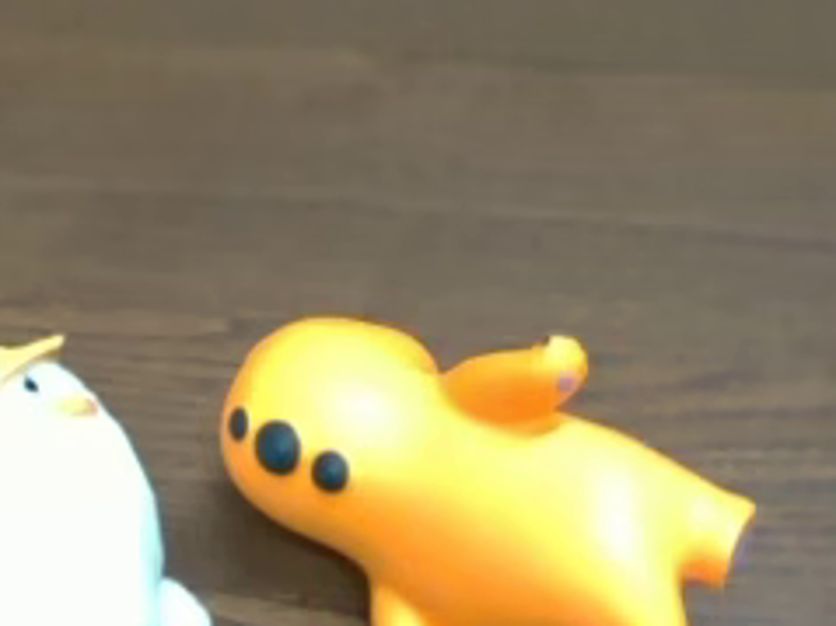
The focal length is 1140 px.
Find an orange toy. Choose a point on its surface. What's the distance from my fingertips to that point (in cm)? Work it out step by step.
Where the fingertips would meet: pixel (301, 587), depth: about 9.5 cm
Orange toy: pixel (529, 529), depth: about 26.0 cm
Forward = object depth - fingertip depth = 26.0 - 9.5 = 16.5 cm
Right of the fingertips: about 5.0 cm
Down from the fingertips: about 4.5 cm
Straight-line distance = sqrt(forward^2 + right^2 + down^2) = sqrt(16.5^2 + 5.0^2 + 4.5^2) = 17.8 cm
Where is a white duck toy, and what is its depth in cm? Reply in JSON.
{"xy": [1, 561], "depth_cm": 23.4}
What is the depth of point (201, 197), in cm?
49.1
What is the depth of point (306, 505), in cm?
28.6
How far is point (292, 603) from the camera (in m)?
0.305
